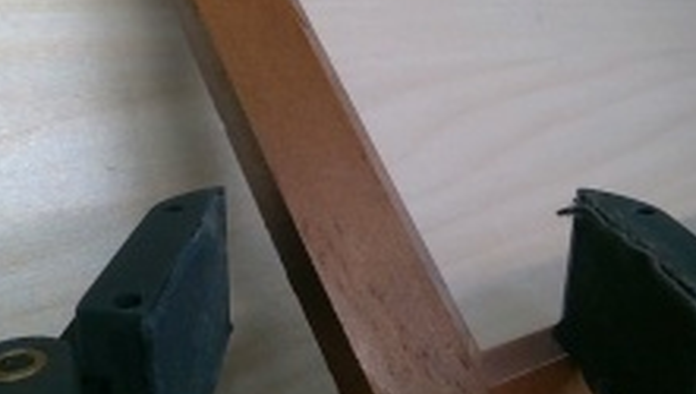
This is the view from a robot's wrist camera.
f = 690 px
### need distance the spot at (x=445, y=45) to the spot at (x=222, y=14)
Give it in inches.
Roughly 3.4 inches

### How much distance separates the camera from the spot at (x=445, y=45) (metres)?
Roughly 0.184 metres

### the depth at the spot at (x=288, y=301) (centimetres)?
Roughly 13.3 centimetres

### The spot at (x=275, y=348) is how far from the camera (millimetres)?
Roughly 128 millimetres

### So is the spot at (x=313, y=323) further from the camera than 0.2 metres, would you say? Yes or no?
No

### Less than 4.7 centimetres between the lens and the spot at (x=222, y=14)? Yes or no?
No

